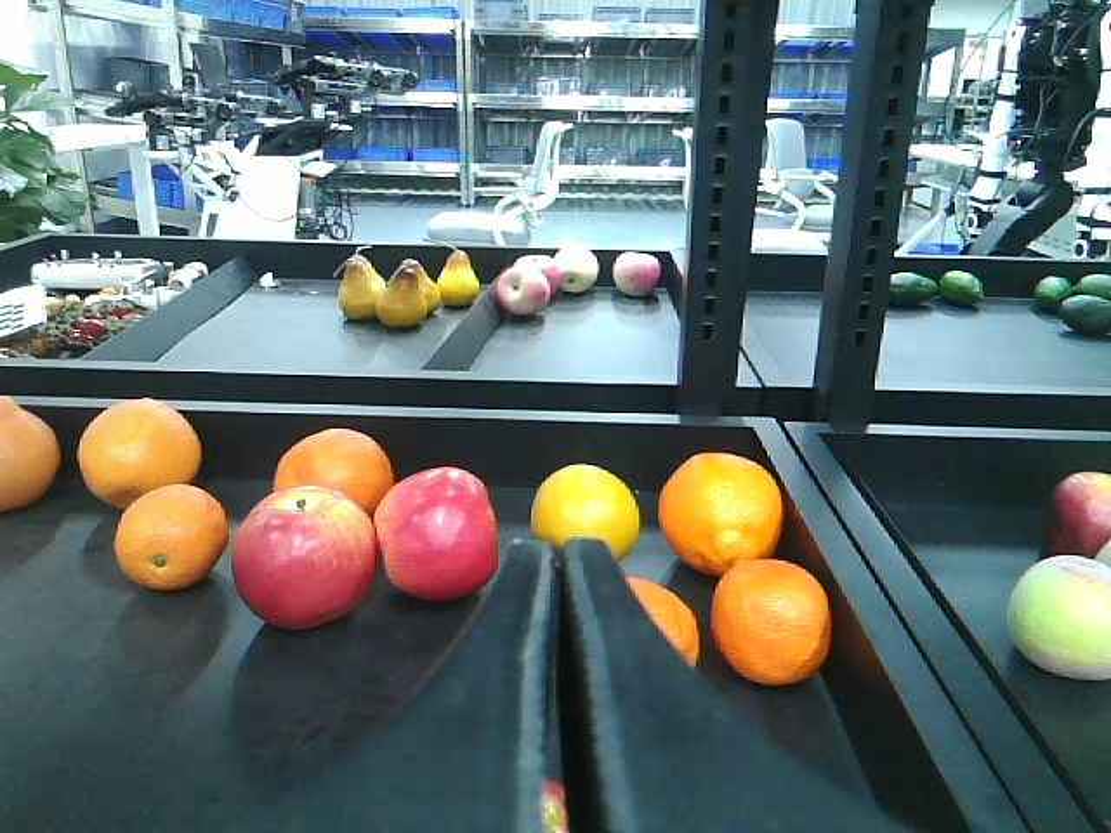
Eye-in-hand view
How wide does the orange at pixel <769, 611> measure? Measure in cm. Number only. 7.2
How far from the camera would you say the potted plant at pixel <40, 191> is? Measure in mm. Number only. 2278
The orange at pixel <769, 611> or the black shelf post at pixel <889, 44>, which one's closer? orange
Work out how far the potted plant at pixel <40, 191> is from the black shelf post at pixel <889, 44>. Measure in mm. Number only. 2272
